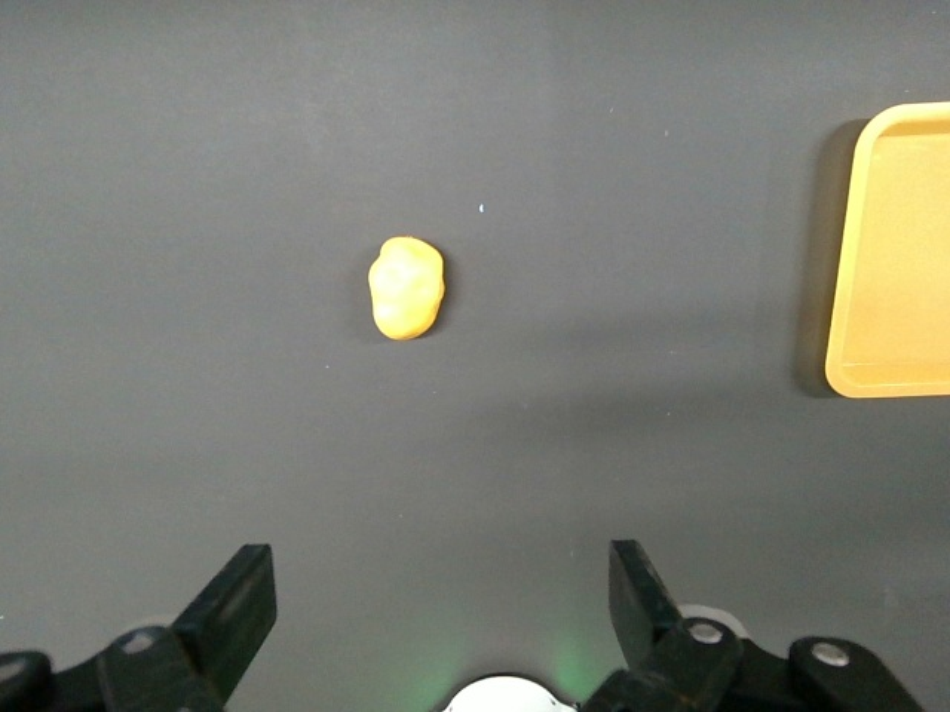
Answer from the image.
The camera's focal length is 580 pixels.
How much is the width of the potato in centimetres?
Roughly 6.9cm.

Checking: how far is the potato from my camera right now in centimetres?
Roughly 50.5cm.

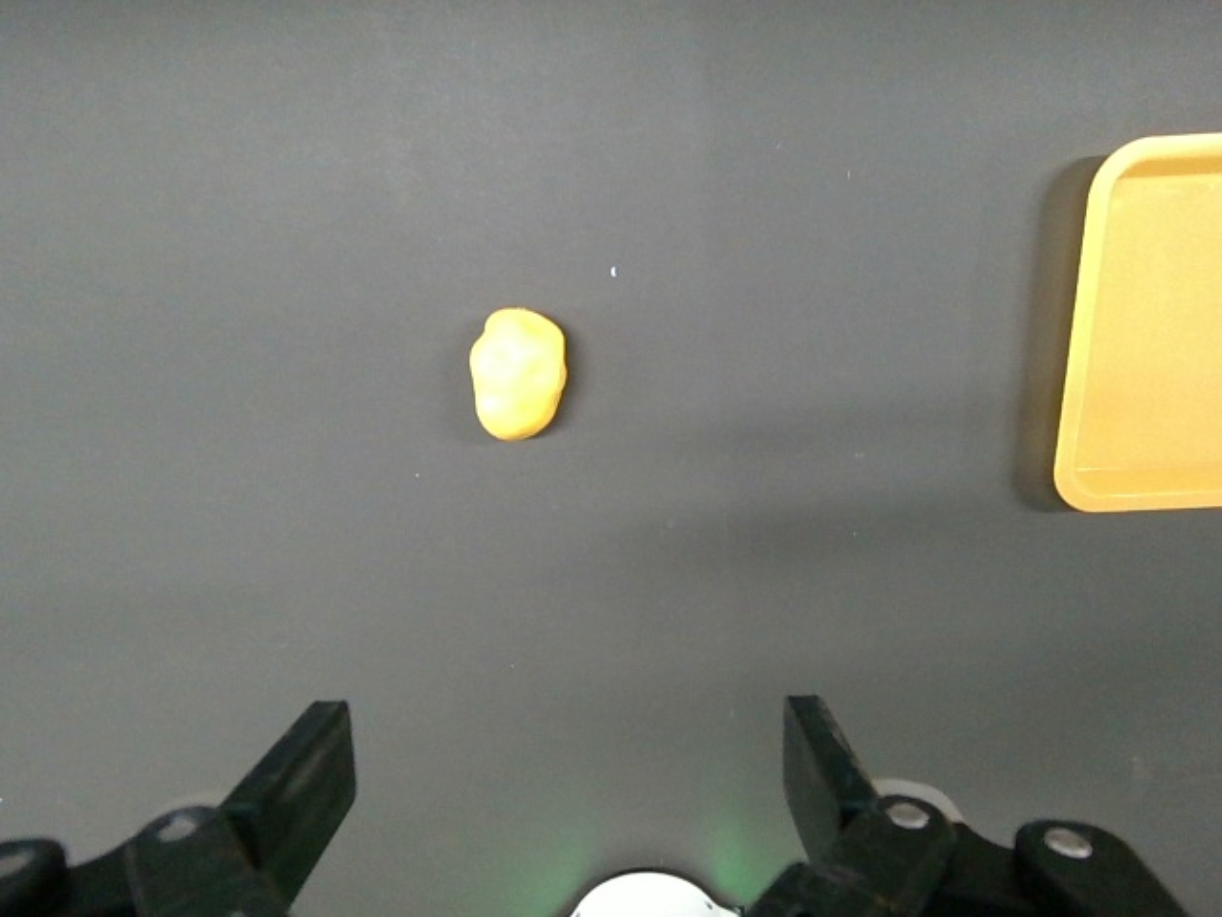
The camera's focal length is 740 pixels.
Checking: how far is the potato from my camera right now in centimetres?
Roughly 50.9cm.

